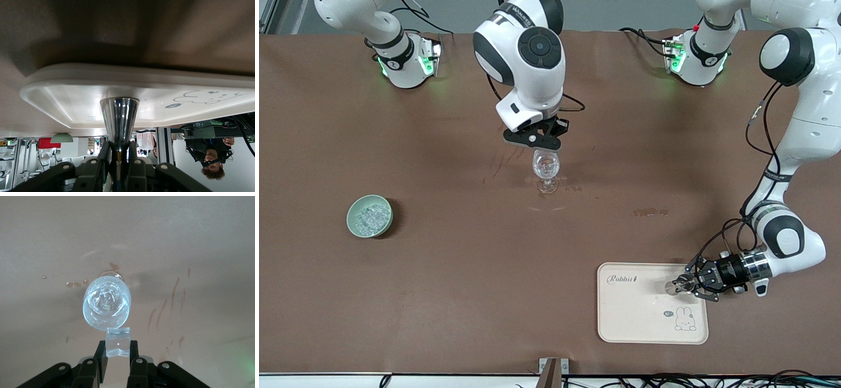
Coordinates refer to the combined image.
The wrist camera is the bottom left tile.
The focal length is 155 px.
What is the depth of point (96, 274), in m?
0.391
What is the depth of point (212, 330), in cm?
45.1
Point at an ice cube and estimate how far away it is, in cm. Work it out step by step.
Position in the image: (118, 342)
Endpoints: (105, 342), (130, 342)
Size in pixels = 130 - 105 = 25 px
Real size: about 2.4 cm
Distance from the camera = focal length * real size / size in pixels = 155 * 2.4 / 25 = 14.9 cm
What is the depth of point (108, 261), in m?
0.385
